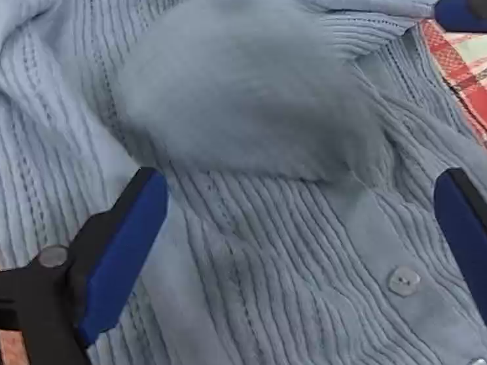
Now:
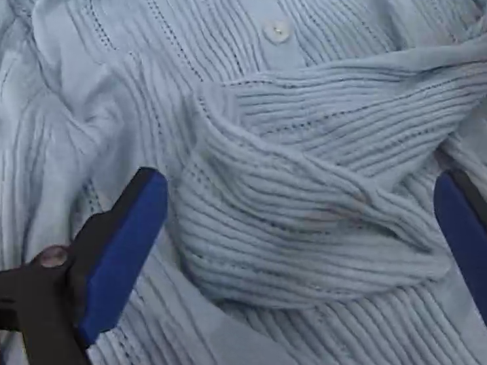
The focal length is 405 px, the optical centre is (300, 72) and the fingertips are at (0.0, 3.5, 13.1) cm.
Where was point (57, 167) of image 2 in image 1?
[3, 3]
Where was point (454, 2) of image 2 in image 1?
out of view
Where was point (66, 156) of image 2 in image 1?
out of view
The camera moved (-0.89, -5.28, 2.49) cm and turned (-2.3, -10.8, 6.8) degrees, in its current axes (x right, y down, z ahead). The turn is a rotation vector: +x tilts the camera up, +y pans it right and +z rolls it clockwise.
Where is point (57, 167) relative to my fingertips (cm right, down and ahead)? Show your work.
Match in image 1: (3, 3)
Lens distortion: too large to triangulate
Estimated depth: about 12.2 cm
Right of the camera: about -8.6 cm
Down from the camera: about 3.3 cm
Offset = (right, down, depth) - fingertips = (-8.6, 3.3, 12.2) - (0.0, 3.5, 13.1) = (-8.6, -0.2, -0.9) cm
Would the fingertips close on that exact spot? no
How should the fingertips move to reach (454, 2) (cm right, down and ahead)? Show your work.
Match in image 1: out of view, so can't triangulate
Estimated depth: about 27.0 cm
Right of the camera: about 11.0 cm
Down from the camera: about -5.0 cm
Offset = (right, down, depth) - fingertips = (11.0, -5.0, 27.0) - (0.0, 3.5, 13.1) = (11.0, -8.5, 13.9) cm
Would the fingertips close on that exact spot? no
